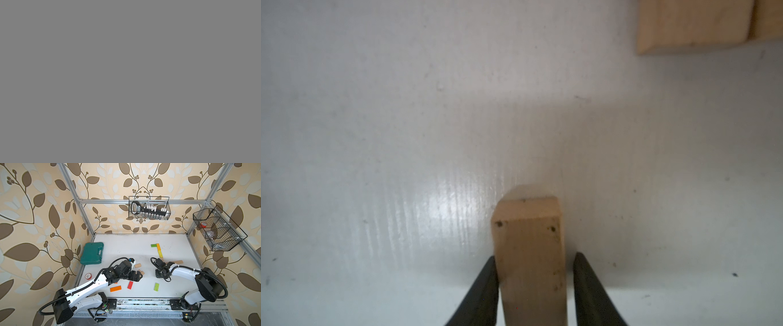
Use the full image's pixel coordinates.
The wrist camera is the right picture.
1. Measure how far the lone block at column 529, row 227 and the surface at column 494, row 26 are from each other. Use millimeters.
About 74 mm
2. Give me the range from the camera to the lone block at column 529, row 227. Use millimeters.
About 76 mm
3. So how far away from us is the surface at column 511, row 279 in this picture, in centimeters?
About 8.1 cm
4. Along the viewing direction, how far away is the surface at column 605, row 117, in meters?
About 0.082 m
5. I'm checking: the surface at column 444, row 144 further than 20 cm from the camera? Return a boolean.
False
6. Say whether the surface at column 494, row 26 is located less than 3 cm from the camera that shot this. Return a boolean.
False
